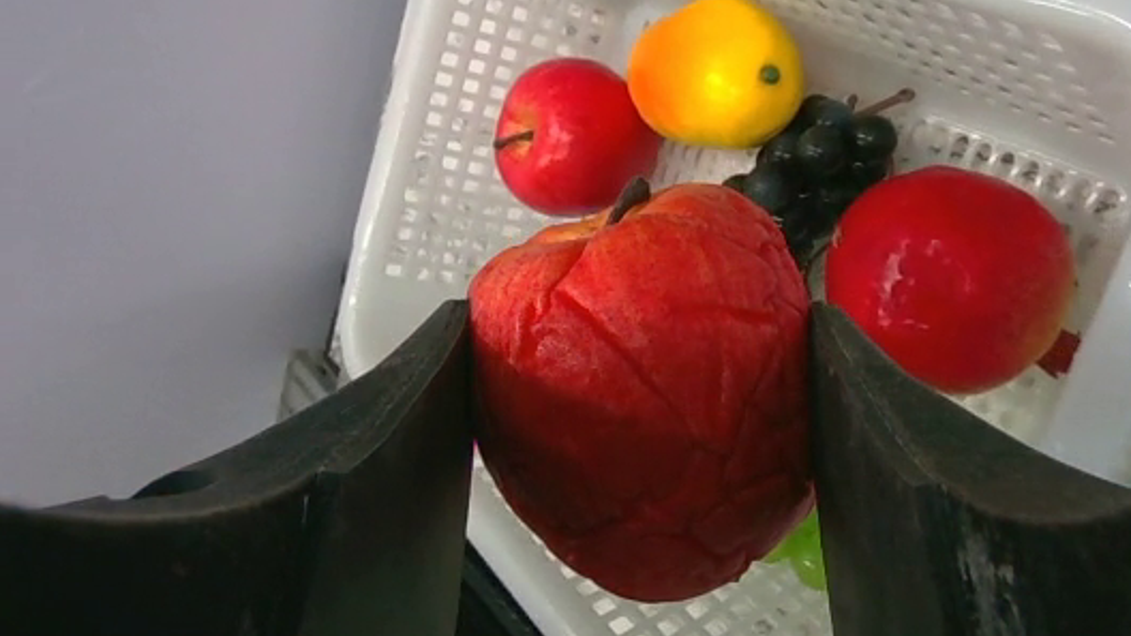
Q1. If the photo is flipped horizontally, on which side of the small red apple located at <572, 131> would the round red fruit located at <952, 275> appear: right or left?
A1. left

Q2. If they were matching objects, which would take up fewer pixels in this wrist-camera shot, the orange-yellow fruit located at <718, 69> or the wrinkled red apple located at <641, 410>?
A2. the orange-yellow fruit

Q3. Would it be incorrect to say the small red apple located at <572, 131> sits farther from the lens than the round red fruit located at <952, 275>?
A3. no

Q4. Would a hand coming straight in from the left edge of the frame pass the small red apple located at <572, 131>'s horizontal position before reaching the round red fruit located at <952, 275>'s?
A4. yes

